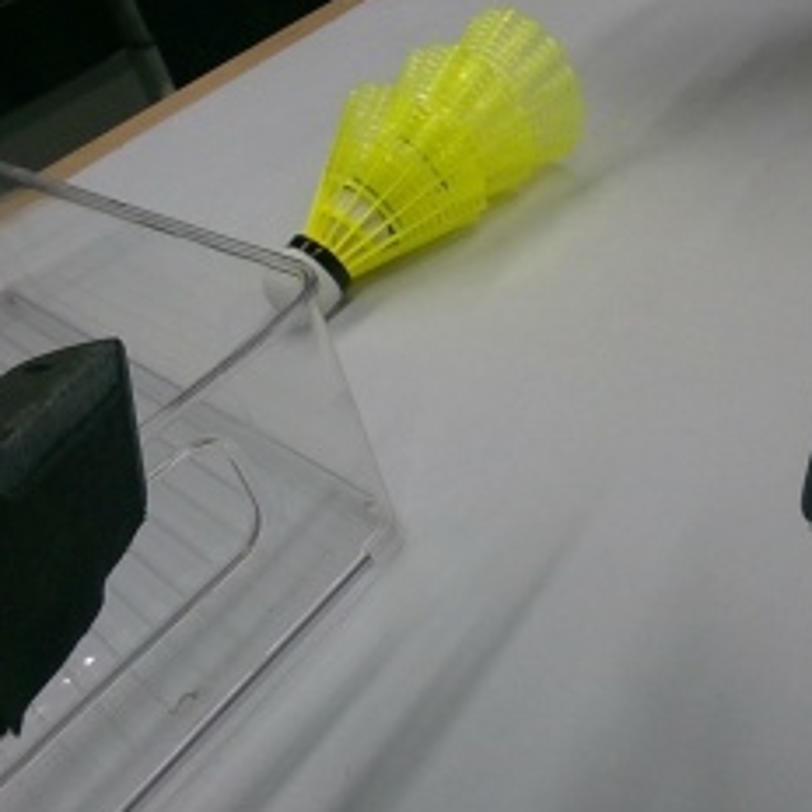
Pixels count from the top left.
| the shuttlecocks located at x=449, y=138 est. width (meters) | 0.057 |
| the shuttlecocks located at x=449, y=138 length estimate (meters) | 0.115 |
